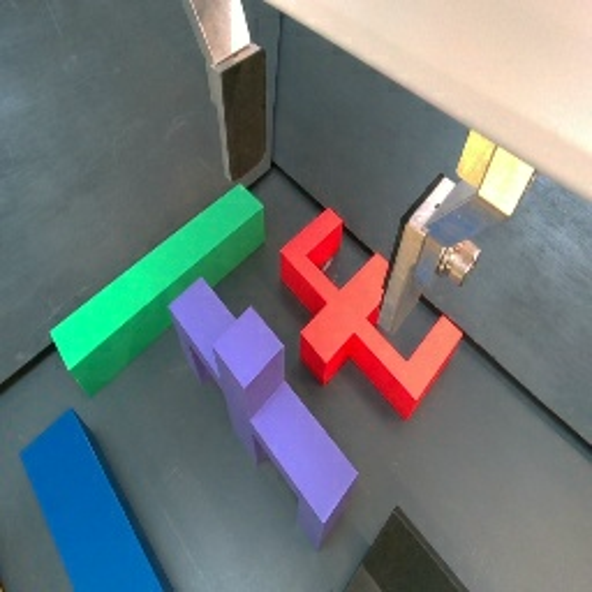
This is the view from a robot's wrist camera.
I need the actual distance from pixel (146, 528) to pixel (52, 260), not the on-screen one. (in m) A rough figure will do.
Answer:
The straight-line distance between pixel (146, 528) and pixel (52, 260) is 0.19 m.
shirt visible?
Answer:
No
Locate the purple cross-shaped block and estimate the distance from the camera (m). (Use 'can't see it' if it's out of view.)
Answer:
(262, 405), 0.23 m
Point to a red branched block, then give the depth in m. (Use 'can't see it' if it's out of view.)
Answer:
(359, 315), 0.31 m
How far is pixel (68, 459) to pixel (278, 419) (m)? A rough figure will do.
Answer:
The estimated distance from pixel (278, 419) to pixel (68, 459) is 0.15 m.
